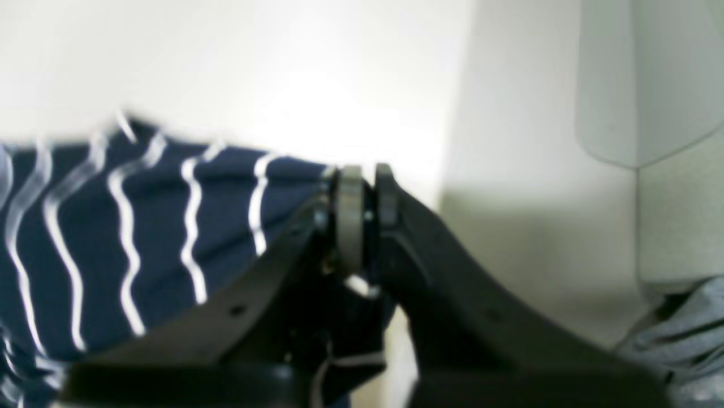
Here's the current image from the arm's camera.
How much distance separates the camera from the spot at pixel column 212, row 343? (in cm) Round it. It's roughly 5 centimeters from the lens.
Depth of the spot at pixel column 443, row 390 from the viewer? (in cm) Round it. 4 centimeters, roughly.
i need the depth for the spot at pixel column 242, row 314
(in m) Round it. It's about 0.06 meters away.
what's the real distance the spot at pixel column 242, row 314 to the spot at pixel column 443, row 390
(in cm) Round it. Approximately 4 centimeters.
